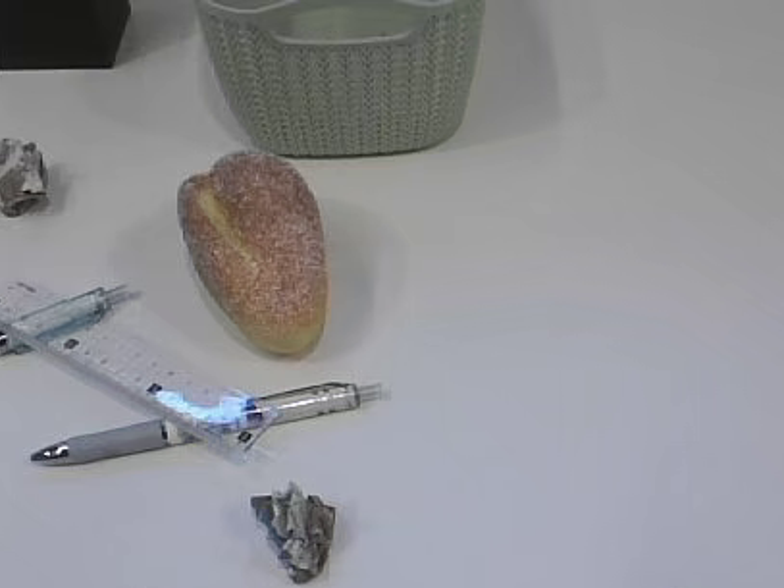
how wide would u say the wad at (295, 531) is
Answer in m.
0.028 m
